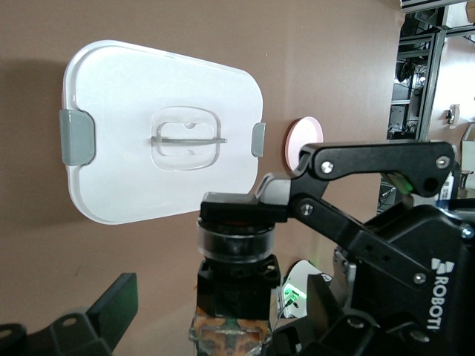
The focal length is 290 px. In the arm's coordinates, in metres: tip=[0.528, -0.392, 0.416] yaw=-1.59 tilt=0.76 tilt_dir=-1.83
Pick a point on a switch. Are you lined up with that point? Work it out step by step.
Switch: pixel (236, 293)
Where the gripper would land if lowered straight down: (221, 289)
Gap right in the image: about 0.000 m
Gap up in the image: about 0.005 m
Image right, in the arm's axes = (cos(yaw), sin(yaw)) = (cos(-1.59), sin(-1.59)) = (-0.019, -1.000)
Image up, in the arm's axes = (-sin(yaw), cos(yaw)) = (1.000, -0.019)
Move = gap right * image right + gap up * image up = 0.000 * (-0.019, -1.000) + 0.005 * (1.000, -0.019) = (0.005, 0.000) m
Target = tip + move = (0.528, -0.392) + (0.005, 0.000) = (0.533, -0.392) m
Distance to move = sqrt(0.005^2 + 0.000^2) = 0.005 m
Lined up (within 0.02 m)? 0.005 < 0.02, so yes
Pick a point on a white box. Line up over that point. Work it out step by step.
White box: pixel (163, 141)
Where the gripper would land if lowered straight down: (221, 289)
Gap right in the image: about 0.099 m (measured parallel to the ground, though from here the point appears left of the landing spot)
Gap up in the image: about 0.060 m
Image right, in the arm's axes = (cos(yaw), sin(yaw)) = (cos(-1.59), sin(-1.59)) = (-0.019, -1.000)
Image up, in the arm's axes = (-sin(yaw), cos(yaw)) = (1.000, -0.019)
Move = gap right * image right + gap up * image up = 0.099 * (-0.019, -1.000) + 0.060 * (1.000, -0.019) = (0.058, -0.100) m
Target = tip + move = (0.528, -0.392) + (0.058, -0.100) = (0.586, -0.492) m
Distance to move = sqrt(0.058^2 + (-0.100)^2) = 0.116 m
Lined up to begin with (within 0.02 m)? 0.116 >= 0.02, so no
